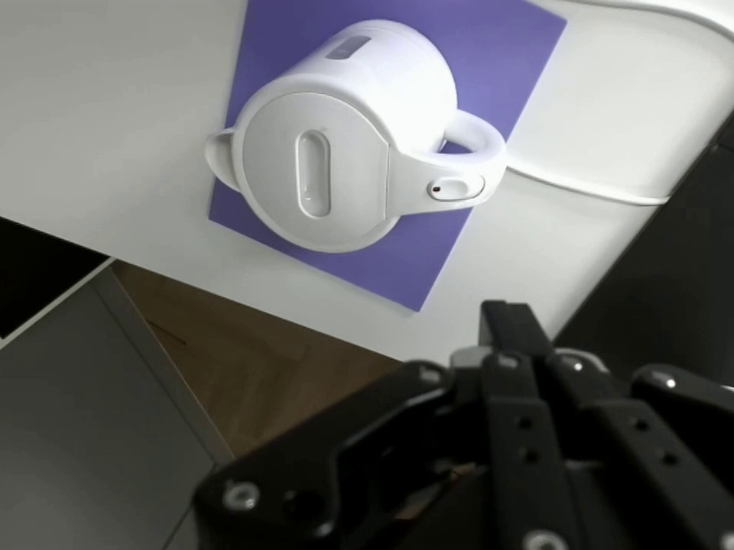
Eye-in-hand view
Give the pixel coordinates of the thin purple sheet. -> column 417, row 256
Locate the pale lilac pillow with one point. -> I don't see the pale lilac pillow anywhere in the frame.
